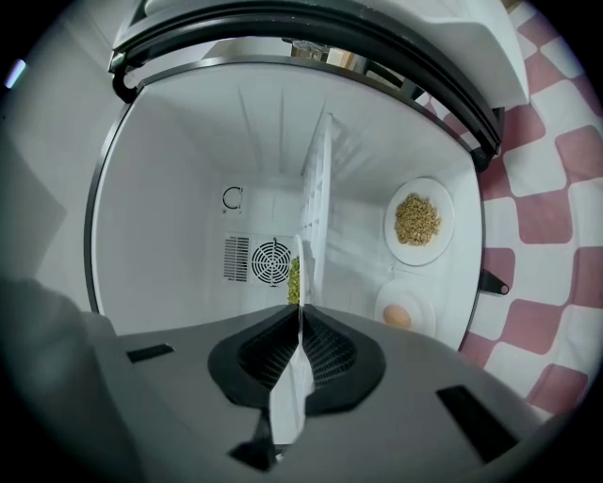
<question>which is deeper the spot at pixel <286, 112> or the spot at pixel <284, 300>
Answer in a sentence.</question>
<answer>When the spot at pixel <286, 112> and the spot at pixel <284, 300> are compared by camera distance, the farther is the spot at pixel <284, 300>.</answer>
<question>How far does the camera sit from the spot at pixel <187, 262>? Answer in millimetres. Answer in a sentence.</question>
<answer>The z-distance from the camera to the spot at pixel <187, 262> is 184 mm.</answer>
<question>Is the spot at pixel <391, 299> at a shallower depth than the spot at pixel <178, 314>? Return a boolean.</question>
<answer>False</answer>
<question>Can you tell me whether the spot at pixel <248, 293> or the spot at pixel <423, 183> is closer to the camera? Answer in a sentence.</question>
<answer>In this photo, of the spot at pixel <248, 293> and the spot at pixel <423, 183>, the one closer to the camera is the spot at pixel <423, 183>.</answer>
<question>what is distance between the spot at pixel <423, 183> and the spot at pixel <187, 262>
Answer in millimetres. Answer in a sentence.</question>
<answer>The distance from the spot at pixel <423, 183> to the spot at pixel <187, 262> is 405 mm.</answer>
